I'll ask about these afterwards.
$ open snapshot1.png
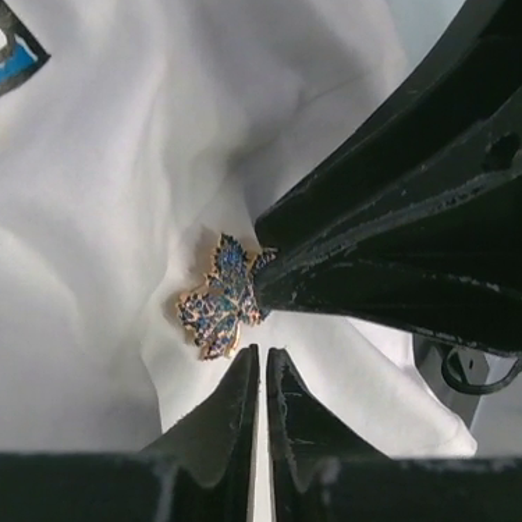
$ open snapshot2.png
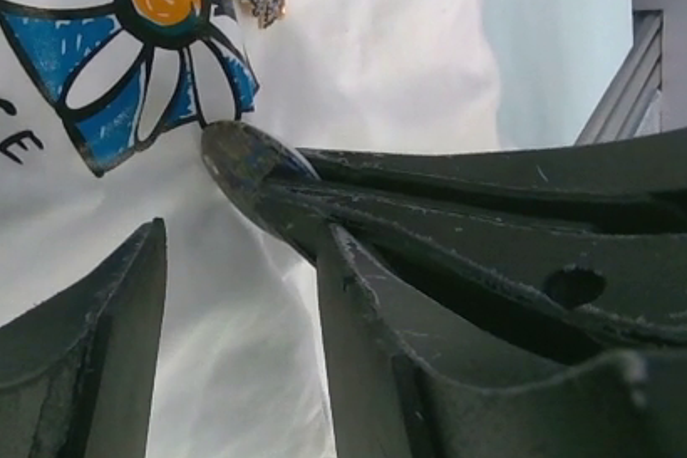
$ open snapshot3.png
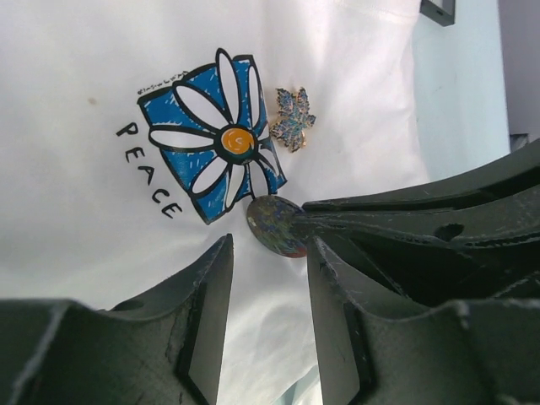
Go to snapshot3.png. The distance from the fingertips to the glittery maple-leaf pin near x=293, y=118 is 8.9 centimeters.
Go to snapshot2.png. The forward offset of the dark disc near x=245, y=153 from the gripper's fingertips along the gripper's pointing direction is 2.5 centimeters.
